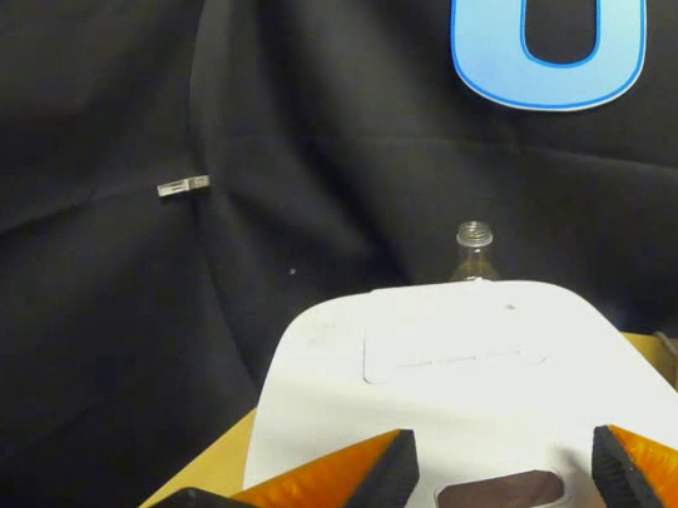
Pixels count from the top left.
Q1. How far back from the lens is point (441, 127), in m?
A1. Roughly 0.541 m from the viewpoint.

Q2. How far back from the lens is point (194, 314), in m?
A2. Roughly 0.789 m from the viewpoint.

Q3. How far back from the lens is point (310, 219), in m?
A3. Roughly 0.733 m from the viewpoint.

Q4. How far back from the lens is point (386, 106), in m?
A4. Roughly 0.578 m from the viewpoint.

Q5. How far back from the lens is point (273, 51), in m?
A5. Roughly 0.660 m from the viewpoint.

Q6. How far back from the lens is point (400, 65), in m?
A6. Roughly 0.546 m from the viewpoint.

